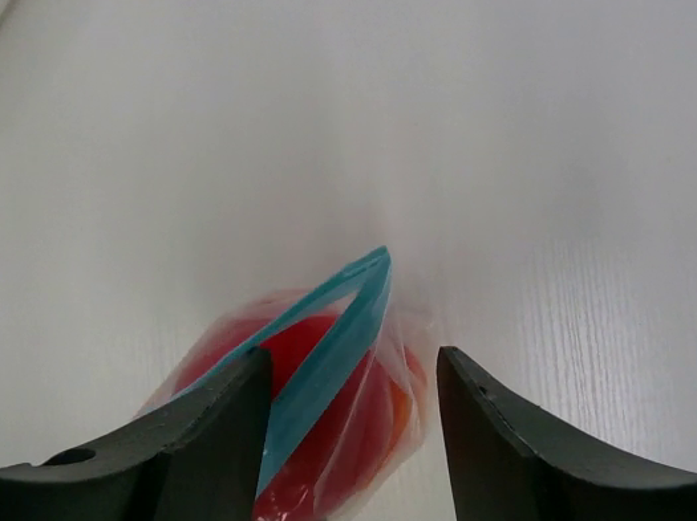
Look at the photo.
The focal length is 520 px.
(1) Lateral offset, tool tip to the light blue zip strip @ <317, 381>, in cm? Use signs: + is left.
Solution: 1.2
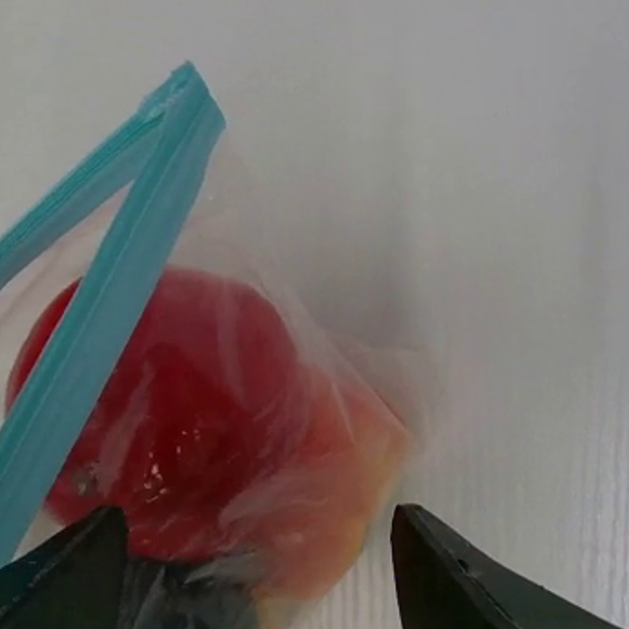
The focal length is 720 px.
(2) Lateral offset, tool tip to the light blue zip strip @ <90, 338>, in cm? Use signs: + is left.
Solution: 3.1
